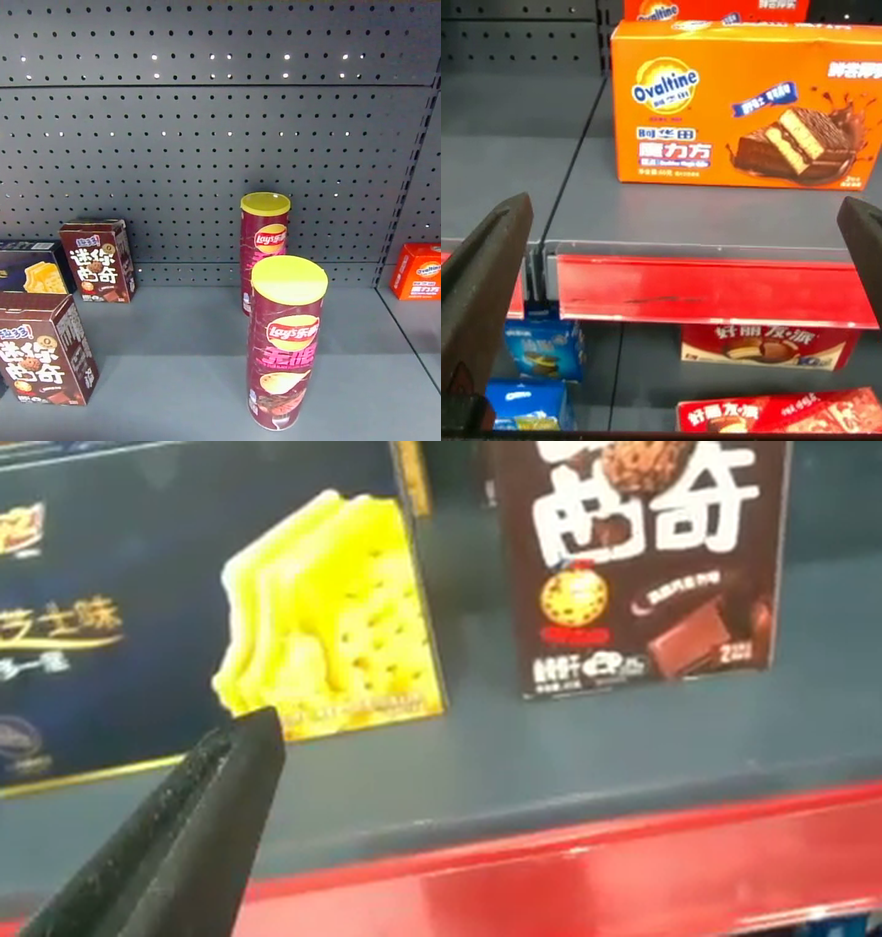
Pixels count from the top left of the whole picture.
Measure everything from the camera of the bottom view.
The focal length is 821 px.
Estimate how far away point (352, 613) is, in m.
0.27
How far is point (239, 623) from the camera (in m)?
0.26
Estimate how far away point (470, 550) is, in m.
0.40
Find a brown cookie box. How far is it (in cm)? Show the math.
Pixel: (642, 498)
Endpoints: (499, 518), (784, 518)
Apparent span = 784 - 499 = 285 px
Real span: about 9.2 cm
Distance from the camera = focal length * real span / apparent span = 821 * 9.2 / 285 = 26.5 cm
